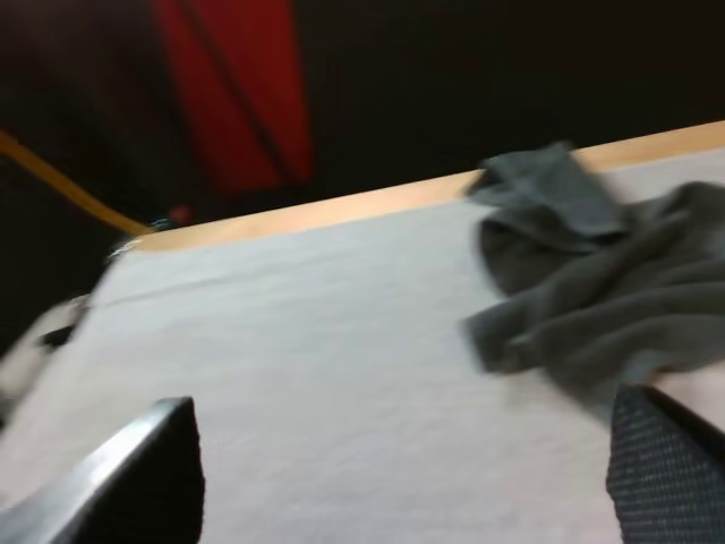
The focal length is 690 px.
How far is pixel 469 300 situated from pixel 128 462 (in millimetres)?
569

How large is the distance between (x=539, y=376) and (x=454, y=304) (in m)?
0.127

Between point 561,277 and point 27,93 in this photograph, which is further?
point 27,93

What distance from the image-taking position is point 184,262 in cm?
86.7

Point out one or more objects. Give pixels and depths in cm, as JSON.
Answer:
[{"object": "towel", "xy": [599, 283], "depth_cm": 57.5}]

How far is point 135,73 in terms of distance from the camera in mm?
1297

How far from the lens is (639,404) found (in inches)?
4.31

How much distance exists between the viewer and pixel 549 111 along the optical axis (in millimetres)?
1188

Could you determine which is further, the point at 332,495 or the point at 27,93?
the point at 27,93

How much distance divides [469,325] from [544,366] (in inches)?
2.85

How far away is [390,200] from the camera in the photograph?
2.689 feet

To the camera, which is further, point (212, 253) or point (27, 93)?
point (27, 93)

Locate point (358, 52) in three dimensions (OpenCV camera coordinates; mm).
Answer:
(-22, -412, 1239)

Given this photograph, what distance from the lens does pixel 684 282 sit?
56.4 centimetres

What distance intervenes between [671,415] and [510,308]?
48.3cm

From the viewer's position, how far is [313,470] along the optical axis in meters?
0.553

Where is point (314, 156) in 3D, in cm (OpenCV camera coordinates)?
(-11.6, -25.9, 141.9)

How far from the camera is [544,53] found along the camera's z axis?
1128mm
